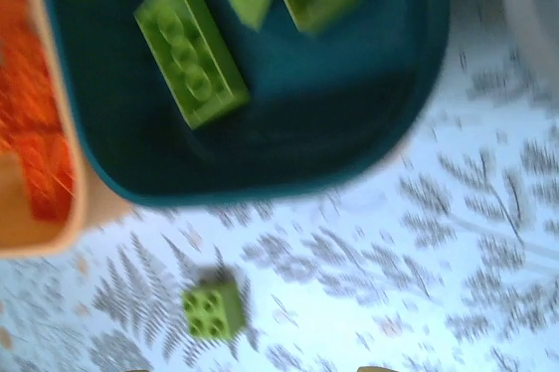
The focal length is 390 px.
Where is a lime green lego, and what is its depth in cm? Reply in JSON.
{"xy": [194, 60], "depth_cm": 19.5}
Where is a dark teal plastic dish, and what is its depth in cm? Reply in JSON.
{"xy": [338, 94], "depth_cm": 18.3}
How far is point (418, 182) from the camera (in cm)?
17.9
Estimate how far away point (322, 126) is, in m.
0.190
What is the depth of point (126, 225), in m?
0.282
